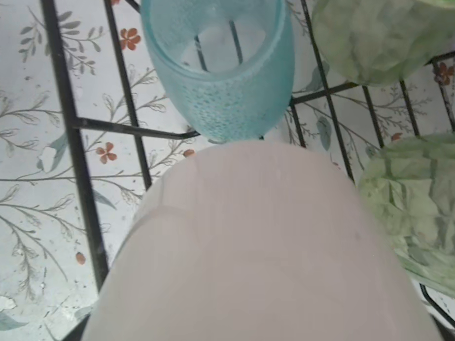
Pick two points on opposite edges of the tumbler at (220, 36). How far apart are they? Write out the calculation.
Real span: about 5.3 cm
Endpoints: (147, 48), (290, 26)
Span in the image = sqrt((290 - 147)^2 + (48 - 26)^2) = 145 px
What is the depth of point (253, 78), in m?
0.124
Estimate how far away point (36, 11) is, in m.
0.243
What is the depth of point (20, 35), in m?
0.241
